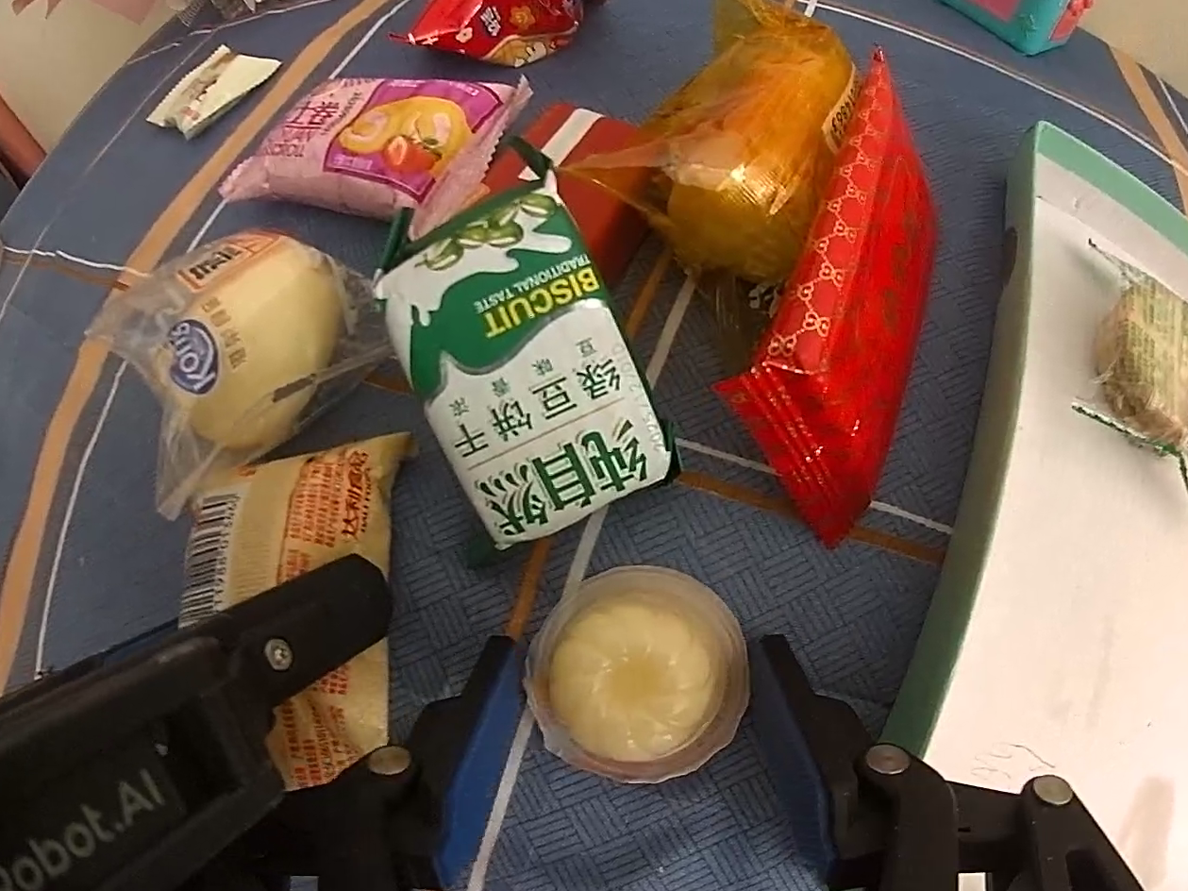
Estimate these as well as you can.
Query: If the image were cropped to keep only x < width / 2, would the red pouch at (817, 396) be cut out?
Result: Yes
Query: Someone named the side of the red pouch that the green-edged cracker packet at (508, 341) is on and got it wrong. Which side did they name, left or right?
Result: Right
